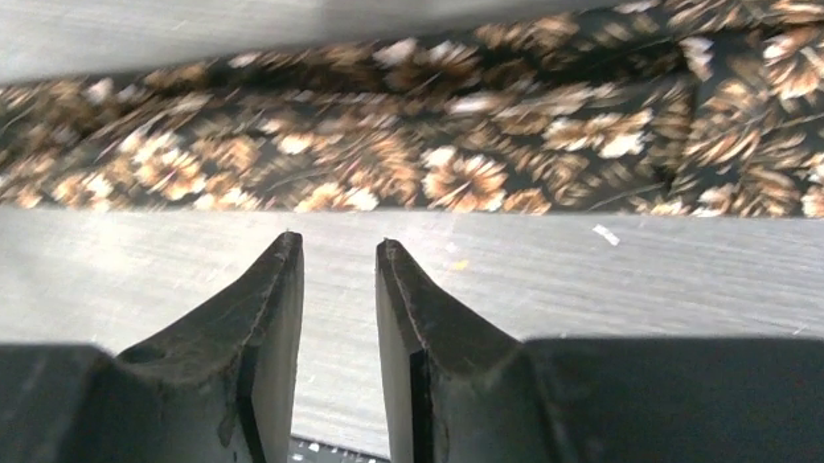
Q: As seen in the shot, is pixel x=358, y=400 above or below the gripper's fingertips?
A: Below
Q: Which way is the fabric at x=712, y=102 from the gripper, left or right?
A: Right
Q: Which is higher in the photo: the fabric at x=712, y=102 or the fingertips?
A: The fabric at x=712, y=102
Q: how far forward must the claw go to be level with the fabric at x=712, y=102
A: 1.2 cm
